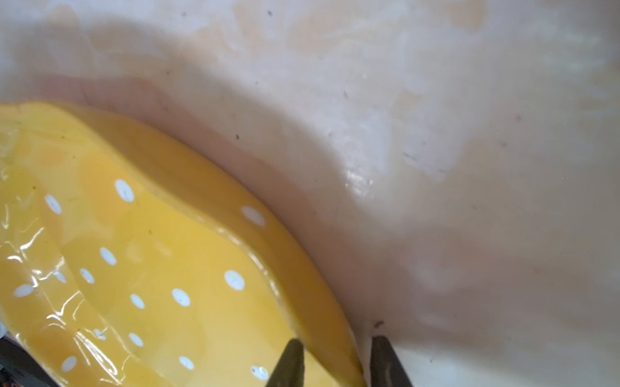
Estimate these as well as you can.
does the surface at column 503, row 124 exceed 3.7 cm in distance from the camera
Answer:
yes
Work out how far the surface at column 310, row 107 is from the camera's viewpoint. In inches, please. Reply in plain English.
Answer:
The z-distance from the camera to the surface at column 310, row 107 is 2.8 in.
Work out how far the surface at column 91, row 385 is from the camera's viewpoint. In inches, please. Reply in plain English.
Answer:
The camera sees the surface at column 91, row 385 at a depth of 7.2 in.
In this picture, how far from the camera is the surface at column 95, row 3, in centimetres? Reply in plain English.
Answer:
From the lens, the surface at column 95, row 3 is about 8.5 cm away.
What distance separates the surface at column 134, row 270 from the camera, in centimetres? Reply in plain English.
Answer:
The surface at column 134, row 270 is at a depth of 13.0 cm.
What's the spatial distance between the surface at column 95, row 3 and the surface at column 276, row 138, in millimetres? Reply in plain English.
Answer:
The vector from the surface at column 95, row 3 to the surface at column 276, row 138 has a length of 60 mm.
